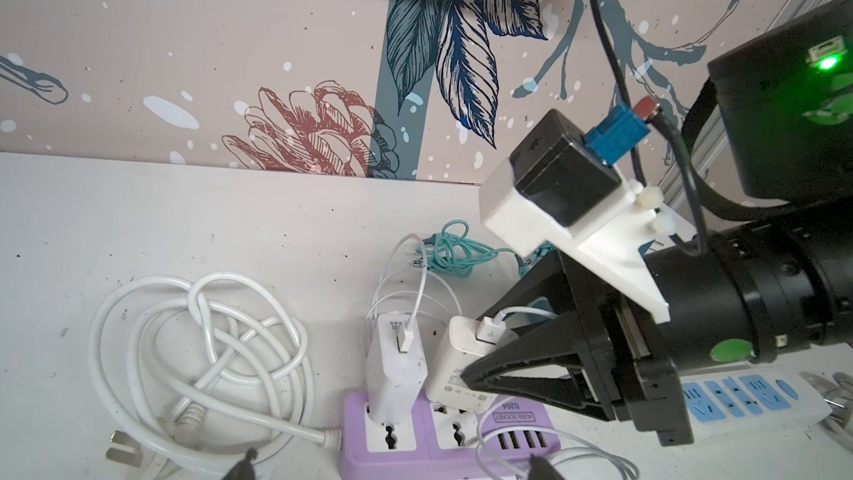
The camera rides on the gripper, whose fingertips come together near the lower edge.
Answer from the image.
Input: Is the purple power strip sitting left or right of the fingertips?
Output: right
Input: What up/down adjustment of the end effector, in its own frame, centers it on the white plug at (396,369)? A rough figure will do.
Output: down by 6 cm
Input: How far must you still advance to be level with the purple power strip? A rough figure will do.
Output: 9 cm
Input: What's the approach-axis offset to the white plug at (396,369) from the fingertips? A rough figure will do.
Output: 11 cm
